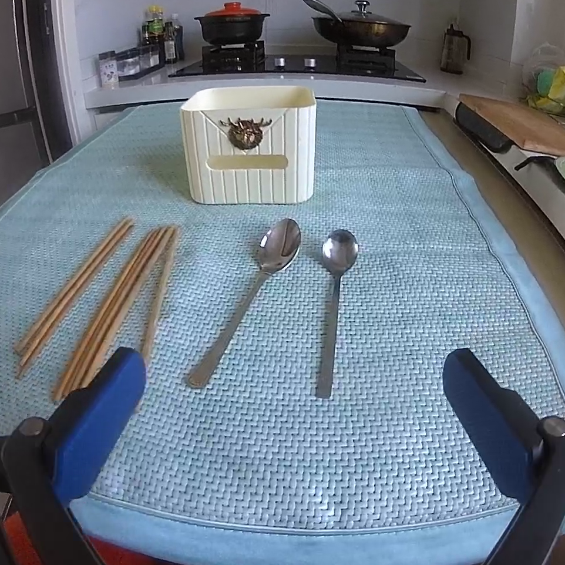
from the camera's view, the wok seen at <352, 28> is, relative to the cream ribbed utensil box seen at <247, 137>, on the right.
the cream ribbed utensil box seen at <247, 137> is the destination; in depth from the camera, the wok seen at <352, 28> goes closer
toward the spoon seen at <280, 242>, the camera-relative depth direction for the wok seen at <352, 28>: closer
